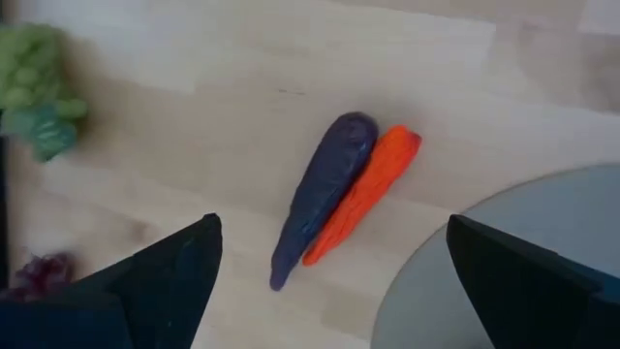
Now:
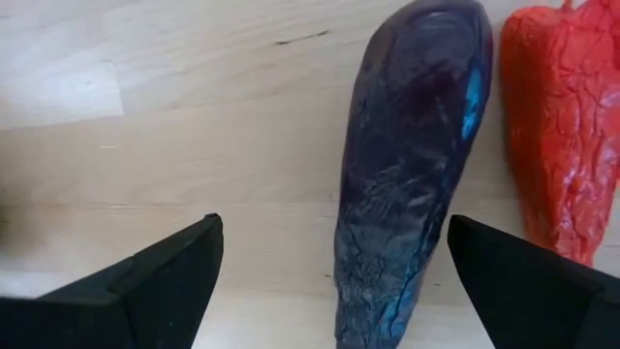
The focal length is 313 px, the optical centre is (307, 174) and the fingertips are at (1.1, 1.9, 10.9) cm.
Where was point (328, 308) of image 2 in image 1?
[277, 226]
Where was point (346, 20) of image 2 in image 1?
[313, 92]
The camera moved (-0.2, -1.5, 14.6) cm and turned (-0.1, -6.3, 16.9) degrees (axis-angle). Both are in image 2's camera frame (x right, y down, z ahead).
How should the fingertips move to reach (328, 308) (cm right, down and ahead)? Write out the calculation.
Same point in image 1: (277, 226)
Lens distortion: small
Corrected for the turn = (277, 226) rotated by (0.1, 6.3, -16.9) degrees = (327, 227)
Disparity in y = 227 - 308 = -81 px
Pixels from centre = 227 - 174 = 53 px
Depth = (focal length × move down - pixels from centre × move ahead) / disparity = (313 × (-1.5) - 53 × 14.6) / (-81) = (-469.5 - 773.8) / (-81) = -1243.3 / (-81) = 15.3 cm
Right of the camera = (x - centre x) × depth / focal length = (328 - 307) × 15.3 / 313 = 1.0 cm
Down from the camera = (y - centre y) × depth / focal length = (308 - 174) × 15.3 / 313 = 6.6 cm
Offset = (right, down, depth) - fingertips = (1.0, 6.6, 15.3) - (1.1, 1.9, 10.9) = (-0.1, 4.7, 4.4) cm
Would the fingertips close on that exact spot? no
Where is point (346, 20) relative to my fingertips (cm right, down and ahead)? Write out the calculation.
Same point in image 1: (313, 92)
Lens distortion: small
Corrected for the turn = (313, 92) rotated by (0.1, 6.3, -16.9) degrees = (323, 88)
Disparity in y = 88 - 20 = 68 px
Pixels from centre = 88 - 174 = -86 px
Depth = (focal length × move down - pixels from centre × move ahead) / disparity = (313 × (-1.5) - (-86) × 14.6) / 68 = (-469.5 - (-1255.6)) / 68 = 786.1 / 68 = 11.6 cm
Right of the camera = (x - centre x) × depth / focal length = (346 - 307) × 11.6 / 313 = 1.4 cm
Down from the camera = (y - centre y) × depth / focal length = (20 - 174) × 11.6 / 313 = -5.7 cm
Offset = (right, down, depth) - fingertips = (1.4, -5.7, 11.6) - (1.1, 1.9, 10.9) = (0.3, -7.6, 0.7) cm
Would the fingertips close on that exact spot? no
